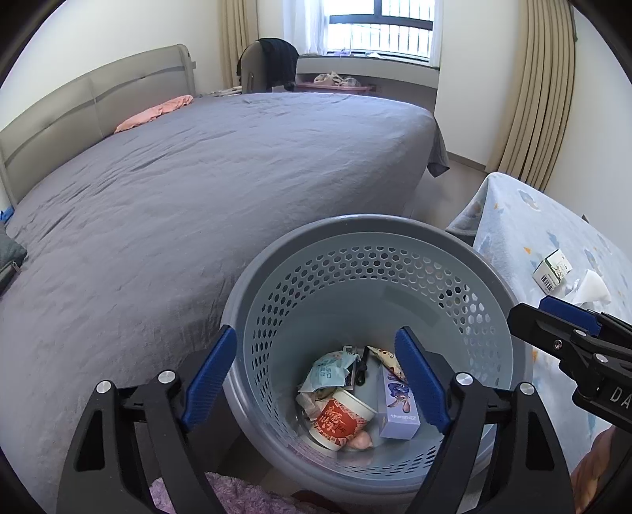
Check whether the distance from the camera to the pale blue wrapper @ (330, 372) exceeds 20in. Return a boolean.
False
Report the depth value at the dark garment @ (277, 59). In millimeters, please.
Estimated at 1311mm.
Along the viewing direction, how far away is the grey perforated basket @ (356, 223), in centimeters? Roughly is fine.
Its depth is about 26cm.
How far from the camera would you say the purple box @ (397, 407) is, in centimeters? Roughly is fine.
It's roughly 26cm from the lens.
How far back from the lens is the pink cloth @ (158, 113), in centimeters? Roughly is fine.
Maybe 120cm.
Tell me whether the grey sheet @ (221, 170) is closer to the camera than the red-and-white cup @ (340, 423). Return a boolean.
False
